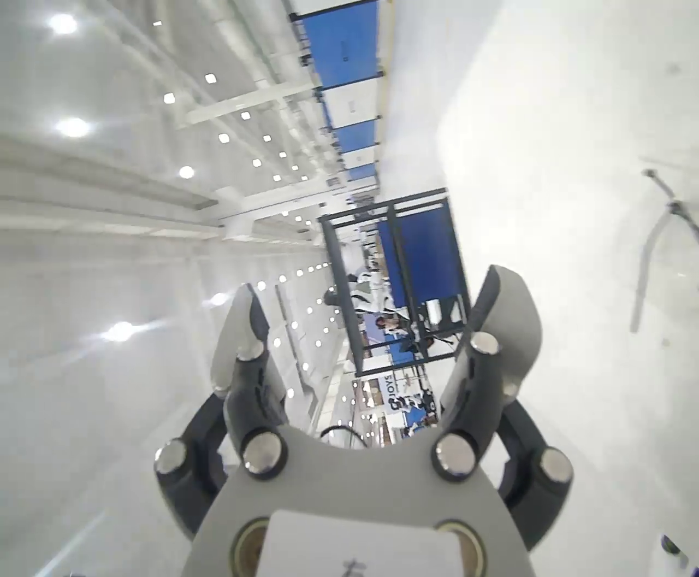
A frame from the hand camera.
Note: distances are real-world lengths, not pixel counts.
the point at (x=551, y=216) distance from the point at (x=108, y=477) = 16 feet
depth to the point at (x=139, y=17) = 10 feet
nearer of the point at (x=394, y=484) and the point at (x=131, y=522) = the point at (x=394, y=484)
